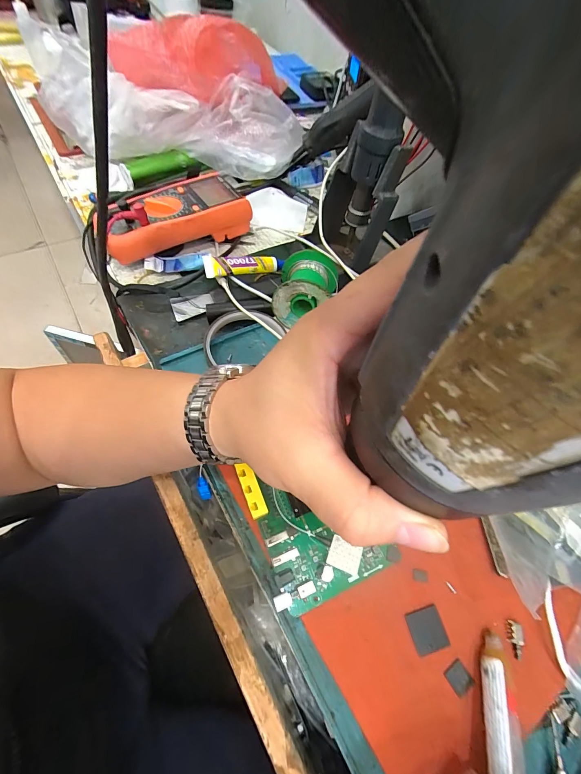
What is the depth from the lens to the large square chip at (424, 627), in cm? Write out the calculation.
Edge pixels: (419, 608), (435, 652)
Actual size across the line of sight ≈ 3.3 cm
Size in the image = sqrt((435 - 419)^2 + (652 - 608)^2) = 47 px
Focal length ≈ 320 px
Depth = focal length * actual size / size in the image = 320 * 3.3 / 47 = 22.5 cm
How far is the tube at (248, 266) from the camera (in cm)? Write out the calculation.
Edge pixels: (203, 266), (282, 266)
Actual size across the line of sight ≈ 9.3 cm
Size in the image = 282 - 203 = 79 px
Depth = focal length * actual size / size in the image = 320 * 9.3 / 79 = 37.7 cm
